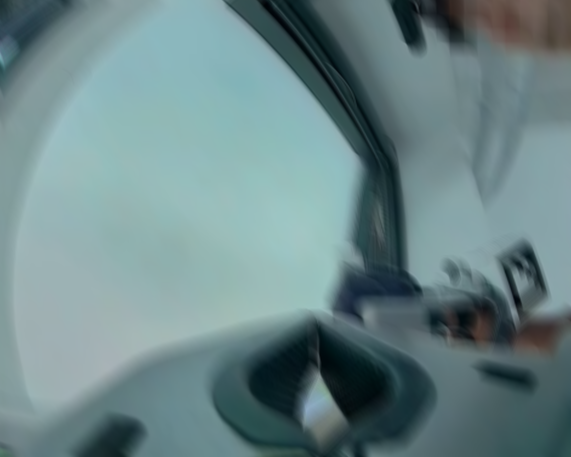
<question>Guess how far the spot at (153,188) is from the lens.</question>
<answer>214 mm</answer>
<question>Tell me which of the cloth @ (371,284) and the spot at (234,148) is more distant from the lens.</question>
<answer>the spot at (234,148)</answer>
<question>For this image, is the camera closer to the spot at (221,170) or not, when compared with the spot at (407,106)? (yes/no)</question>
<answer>yes</answer>
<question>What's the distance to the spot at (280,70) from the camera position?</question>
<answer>339 mm</answer>
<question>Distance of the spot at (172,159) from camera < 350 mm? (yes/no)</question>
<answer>yes</answer>
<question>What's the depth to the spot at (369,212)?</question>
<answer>575 mm</answer>
